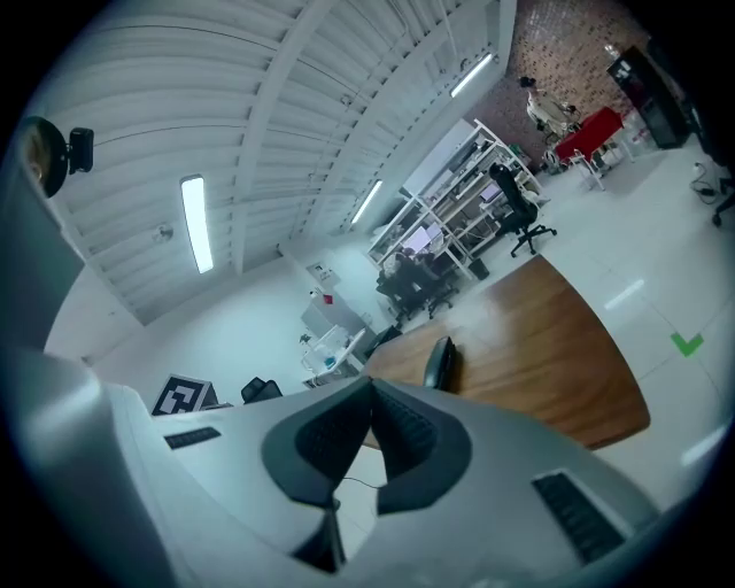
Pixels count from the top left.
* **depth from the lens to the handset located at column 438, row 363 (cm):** 36
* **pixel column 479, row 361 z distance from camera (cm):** 32
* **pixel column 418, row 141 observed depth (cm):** 267
